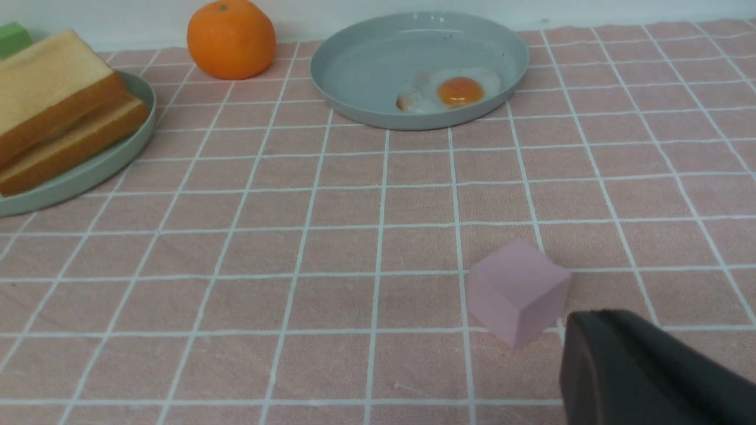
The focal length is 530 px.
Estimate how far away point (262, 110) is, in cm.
45.0
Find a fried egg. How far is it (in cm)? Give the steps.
Location: (447, 89)
Edge pixels: (398, 96), (501, 83)
Size in pixels = sqrt((501 - 398)**2 + (96 - 83)**2) = 104 px
True size ~ 8.4 cm
Depth = focal length * true size / size in pixels = 530 * 8.4 / 104 = 42.8 cm
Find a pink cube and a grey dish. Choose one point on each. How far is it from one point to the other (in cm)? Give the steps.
Pink cube: pixel (518, 284), depth ~ 24.5 cm
Grey dish: pixel (400, 45), depth ~ 51.1 cm
Difference across the image ~ 20.3 cm
Depth difference = 51.1 - 24.5 = 26.6 cm
Straight-line distance = sqrt(difference across the image**2 + depth difference**2) = sqrt(20.3**2 + 26.6**2) = 33.5 cm
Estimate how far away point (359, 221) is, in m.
0.340
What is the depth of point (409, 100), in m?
0.431
